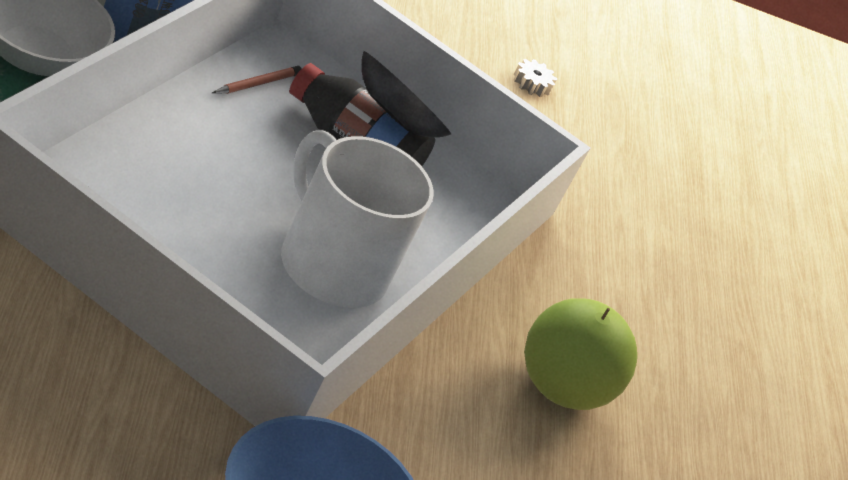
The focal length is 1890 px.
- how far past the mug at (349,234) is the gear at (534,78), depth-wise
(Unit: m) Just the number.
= 0.35
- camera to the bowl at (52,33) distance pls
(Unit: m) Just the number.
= 1.49
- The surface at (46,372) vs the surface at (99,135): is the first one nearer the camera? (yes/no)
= Yes
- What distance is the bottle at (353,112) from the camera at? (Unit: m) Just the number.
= 1.50
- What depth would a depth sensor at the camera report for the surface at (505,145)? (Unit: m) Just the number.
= 1.56
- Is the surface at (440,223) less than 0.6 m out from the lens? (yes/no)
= No
